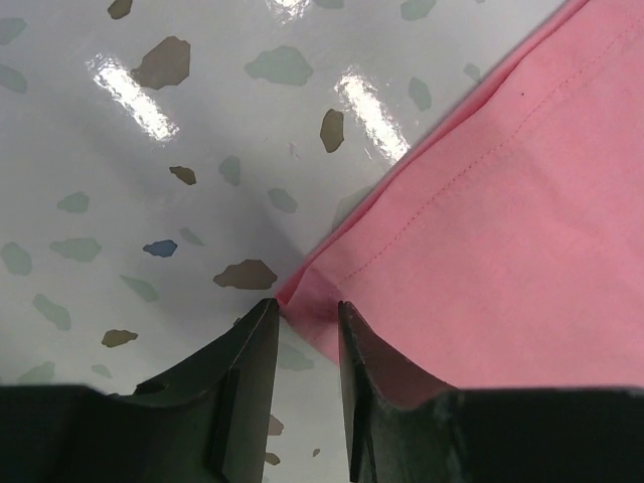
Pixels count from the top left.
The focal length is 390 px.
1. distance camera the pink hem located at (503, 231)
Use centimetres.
15.6
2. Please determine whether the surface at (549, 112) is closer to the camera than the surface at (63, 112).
No.
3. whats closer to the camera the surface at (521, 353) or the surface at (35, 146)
surface at (35, 146)
